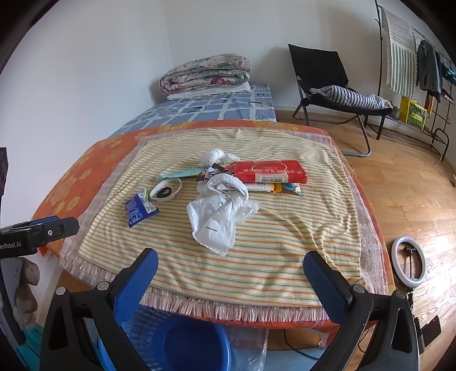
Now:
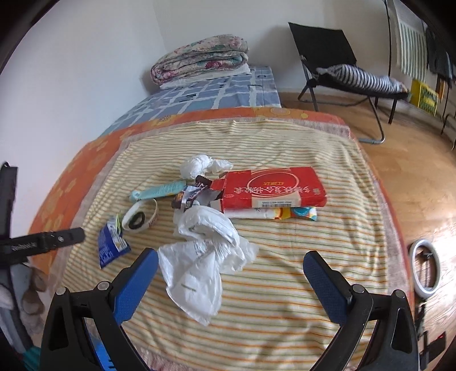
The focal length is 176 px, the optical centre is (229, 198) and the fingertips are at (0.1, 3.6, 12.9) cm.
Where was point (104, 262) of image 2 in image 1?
[133, 222]
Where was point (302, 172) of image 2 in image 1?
[290, 163]
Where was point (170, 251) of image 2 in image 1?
[199, 204]
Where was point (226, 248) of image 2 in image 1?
[240, 199]
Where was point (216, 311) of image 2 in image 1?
[231, 245]
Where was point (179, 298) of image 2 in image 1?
[203, 238]
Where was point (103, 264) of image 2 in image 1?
[132, 224]
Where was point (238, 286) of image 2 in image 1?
[246, 232]
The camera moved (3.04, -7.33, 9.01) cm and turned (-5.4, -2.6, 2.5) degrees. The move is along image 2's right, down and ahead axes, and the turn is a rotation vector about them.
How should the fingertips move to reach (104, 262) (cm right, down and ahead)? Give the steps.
In image 1: (133, 222)
Lens distortion: too large to triangulate
Depth by eye ≈ 20.4 cm
Right of the camera ≈ -18.9 cm
Down from the camera ≈ 9.6 cm
From the fingertips = (right, down, depth) - fingertips = (-18.9, 9.6, 20.4) - (0.1, 3.6, 12.9) = (-19.0, 6.0, 7.5) cm
Would closing now pinch that exact spot? no
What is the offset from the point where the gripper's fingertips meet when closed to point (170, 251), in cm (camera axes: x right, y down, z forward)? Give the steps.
In image 1: (199, 204)
Lens distortion: too large to triangulate
Depth by eye ≈ 18.0 cm
Right of the camera ≈ -6.5 cm
Down from the camera ≈ 5.9 cm
From the fingertips = (right, down, depth) - fingertips = (-6.5, 5.9, 18.0) - (0.1, 3.6, 12.9) = (-6.6, 2.3, 5.1) cm
Would closing now pinch that exact spot? no
